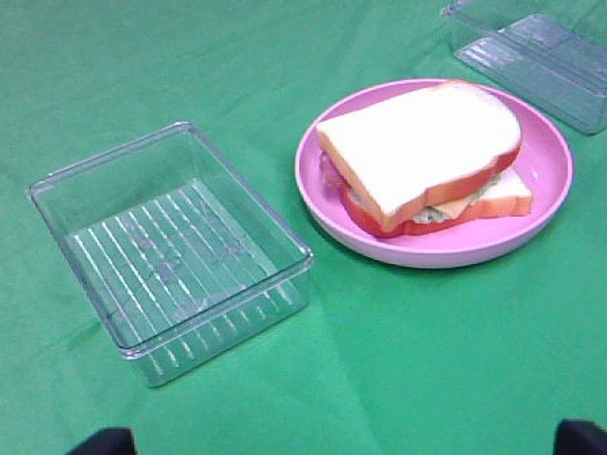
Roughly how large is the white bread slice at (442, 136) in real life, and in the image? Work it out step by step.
True size ~ 13.7 cm
Edge pixels: (346, 181), (506, 107)
Apparent size = sqrt((506 - 346)**2 + (181 - 107)**2) = 176 px
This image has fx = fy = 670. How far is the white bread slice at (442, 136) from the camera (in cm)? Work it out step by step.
Depth = focal length * true size / apparent size = 670 * 13.7 / 176 = 52.2 cm
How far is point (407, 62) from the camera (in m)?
0.663
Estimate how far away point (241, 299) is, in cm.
41.7
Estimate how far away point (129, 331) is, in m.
0.458
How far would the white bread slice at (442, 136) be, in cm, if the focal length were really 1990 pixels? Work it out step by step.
Depth = focal length * true size / apparent size = 1990 * 13.7 / 176 = 154.9 cm
